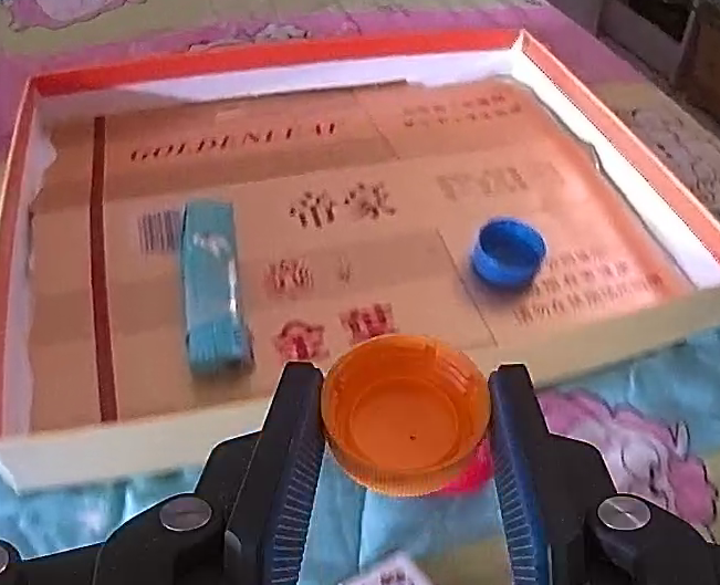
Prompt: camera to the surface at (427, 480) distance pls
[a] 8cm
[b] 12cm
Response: b

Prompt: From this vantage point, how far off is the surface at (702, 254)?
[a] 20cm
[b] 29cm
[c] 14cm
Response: b

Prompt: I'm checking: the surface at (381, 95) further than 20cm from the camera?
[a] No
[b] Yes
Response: b

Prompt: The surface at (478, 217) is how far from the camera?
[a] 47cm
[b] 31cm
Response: b

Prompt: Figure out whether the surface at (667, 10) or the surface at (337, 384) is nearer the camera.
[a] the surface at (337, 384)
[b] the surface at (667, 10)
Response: a

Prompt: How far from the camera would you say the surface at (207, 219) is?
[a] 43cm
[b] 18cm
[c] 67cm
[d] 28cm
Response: d

